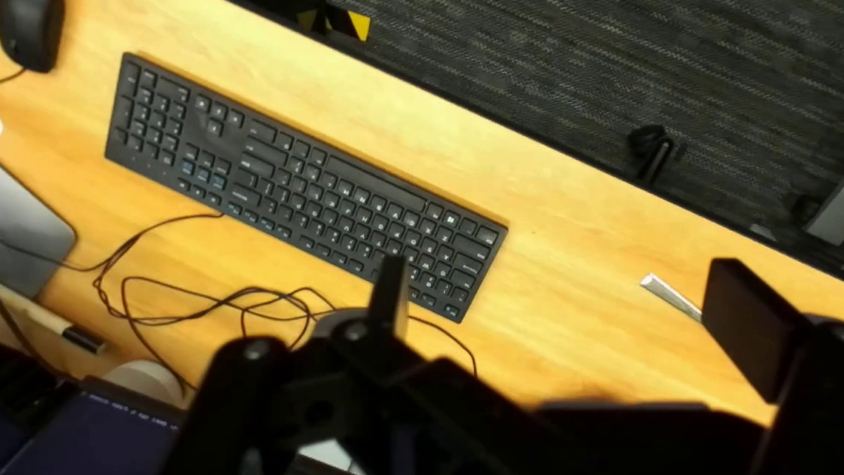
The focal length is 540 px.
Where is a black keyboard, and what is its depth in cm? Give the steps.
Pixel: (304, 191)
Endpoints: (113, 105), (485, 276)
Size in pixels = √((485 - 113)² + (276 - 105)²) = 409 px
Actual size ≈ 46.6 cm
Depth = focal length · actual size / size in pixels = 540 · 46.6 / 409 = 61.5 cm
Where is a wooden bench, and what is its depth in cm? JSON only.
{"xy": [589, 262], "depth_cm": 56.5}
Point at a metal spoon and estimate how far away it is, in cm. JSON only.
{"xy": [672, 297], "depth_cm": 56.1}
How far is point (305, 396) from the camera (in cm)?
10.9
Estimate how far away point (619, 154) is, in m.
1.312
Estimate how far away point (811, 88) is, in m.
1.162
